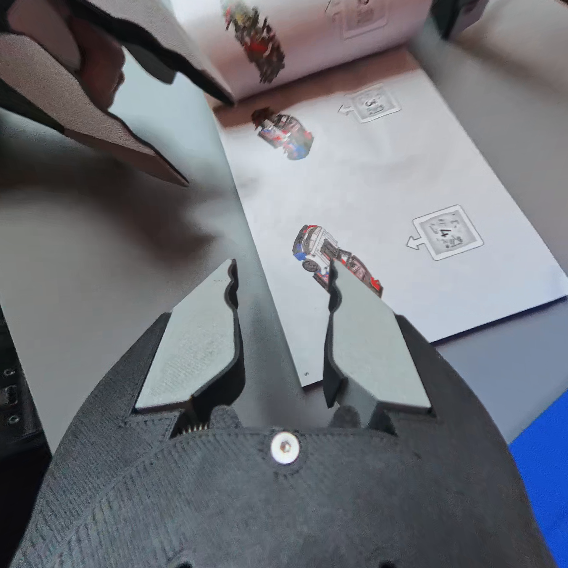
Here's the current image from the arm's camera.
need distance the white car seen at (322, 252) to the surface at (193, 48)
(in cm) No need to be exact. 14
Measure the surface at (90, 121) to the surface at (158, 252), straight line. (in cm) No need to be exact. 9
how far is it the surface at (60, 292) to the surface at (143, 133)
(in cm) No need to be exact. 16
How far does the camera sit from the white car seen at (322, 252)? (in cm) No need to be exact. 18
